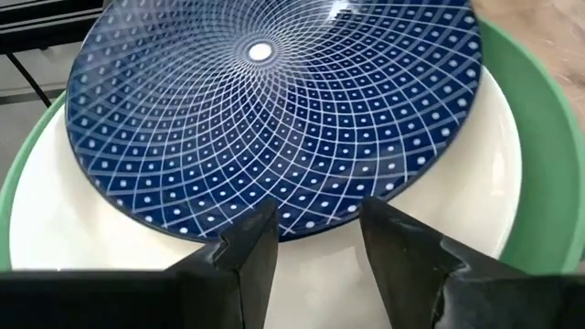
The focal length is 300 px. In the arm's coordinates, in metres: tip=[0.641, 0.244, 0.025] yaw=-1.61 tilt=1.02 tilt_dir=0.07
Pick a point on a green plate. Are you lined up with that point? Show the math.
Green plate: at (543, 250)
Going straight down, the gripper lands at: (323, 227)
Error right in the picture ≈ 0.079 m
Error up in the picture ≈ -0.012 m
Picture right, in the arm's axes = (cos(yaw), sin(yaw)) = (cos(-1.61), sin(-1.61)) = (-0.039, -0.999)
Picture up, in the arm's axes = (-sin(yaw), cos(yaw)) = (0.999, -0.039)
Move = error right * picture right + error up * picture up = 0.079 * (-0.039, -0.999) + (-0.012) * (0.999, -0.039) = (-0.015, -0.078) m
New position = tip + move = (0.641, 0.244) + (-0.015, -0.078) = (0.626, 0.166) m
Distance to move = sqrt((-0.015)^2 + (-0.078)^2) = 0.079 m
Lined up (within 0.02 m)? 0.079 >= 0.02, so no
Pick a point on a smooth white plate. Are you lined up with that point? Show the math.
Smooth white plate: at (71, 233)
Going straight down, the gripper lands at: (323, 227)
Error right in the picture ≈ -0.116 m
Error up in the picture ≈ 0.004 m
Picture right, in the arm's axes = (cos(yaw), sin(yaw)) = (cos(-1.61), sin(-1.61)) = (-0.039, -0.999)
Picture up, in the arm's axes = (-sin(yaw), cos(yaw)) = (0.999, -0.039)
Move = error right * picture right + error up * picture up = -0.116 * (-0.039, -0.999) + 0.004 * (0.999, -0.039) = (0.009, 0.116) m
New position = tip + move = (0.641, 0.244) + (0.009, 0.116) = (0.650, 0.360) m
Distance to move = sqrt(0.009^2 + 0.116^2) = 0.116 m
Lined up (within 0.02 m)? 0.116 >= 0.02, so no
